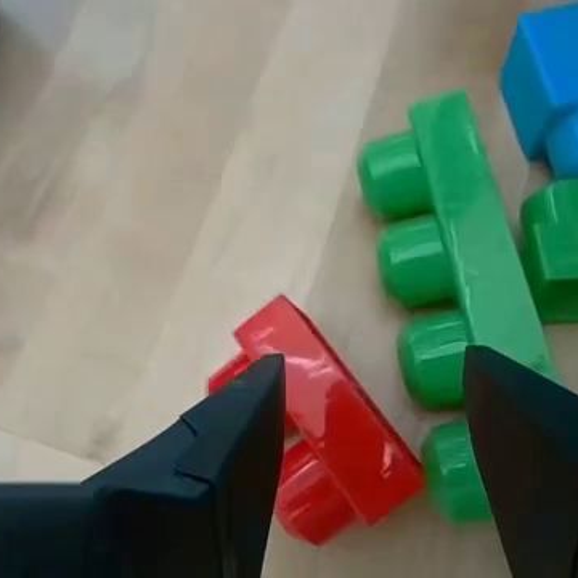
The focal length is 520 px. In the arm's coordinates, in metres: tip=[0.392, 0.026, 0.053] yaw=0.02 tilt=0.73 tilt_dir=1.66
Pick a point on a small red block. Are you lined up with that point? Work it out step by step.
Small red block: pixel (328, 421)
Going straight down, the gripper lands at: (362, 405)
Gap right in the image ≈ -0.008 m
Gap up in the image ≈ -0.004 m
Image right, in the arm's axes = (cos(yaw), sin(yaw)) = (cos(0.02), sin(0.02)) = (1.000, 0.020)
Image up, in the arm's axes = (-sin(yaw), cos(yaw)) = (-0.020, 1.000)
Move = gap right × image right + gap up × image up = -0.008 × (1.000, 0.020) + (-0.004) × (-0.020, 1.000) = (-0.008, -0.004) m
Goal = tip + move = (0.392, 0.026) + (-0.008, -0.004) = (0.384, 0.022) m
Distance to move = √((-0.008)² + (-0.004)²) = 0.009 m
Lined up (within 0.02 m)? 0.009 < 0.02, so yes
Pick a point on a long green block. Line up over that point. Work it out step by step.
Long green block: pixel (464, 305)
Going straight down, the gripper lands at: (362, 405)
Gap right in the image ≈ 0.029 m
Gap up in the image ≈ 0.026 m
Image right, in the arm's axes = (cos(yaw), sin(yaw)) = (cos(0.02), sin(0.02)) = (1.000, 0.020)
Image up, in the arm's axes = (-sin(yaw), cos(yaw)) = (-0.020, 1.000)
Move = gap right × image right + gap up × image up = 0.029 × (1.000, 0.020) + 0.026 × (-0.020, 1.000) = (0.028, 0.027) m
Goal = tip + move = (0.392, 0.026) + (0.028, 0.027) = (0.420, 0.053) m
Distance to move = √(0.028² + 0.027²) = 0.039 m
Lined up before moving (within 0.02 m)? 0.039 ≥ 0.02, so no
